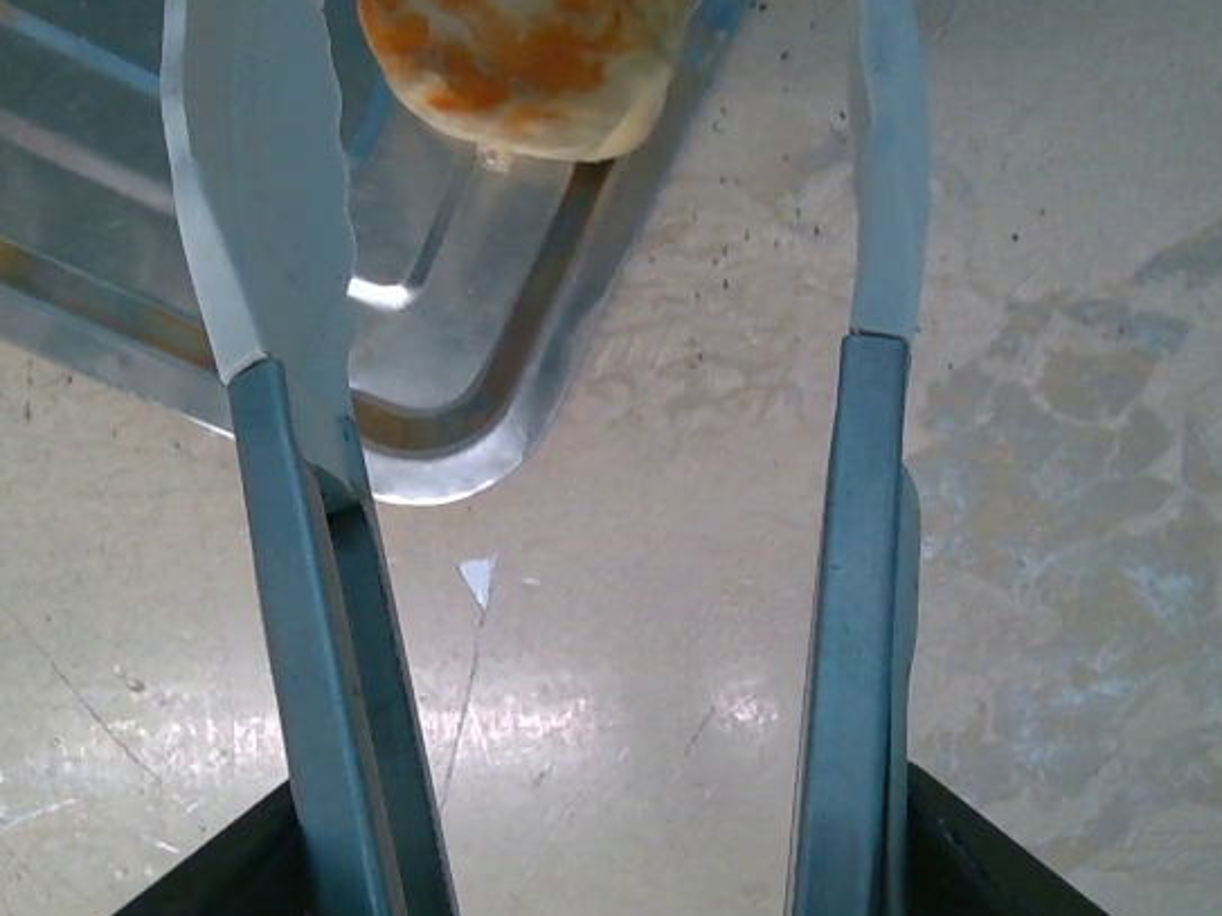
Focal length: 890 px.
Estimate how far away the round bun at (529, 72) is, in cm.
16.5
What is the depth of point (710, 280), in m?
0.215
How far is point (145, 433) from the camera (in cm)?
21.9
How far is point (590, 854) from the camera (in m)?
0.258
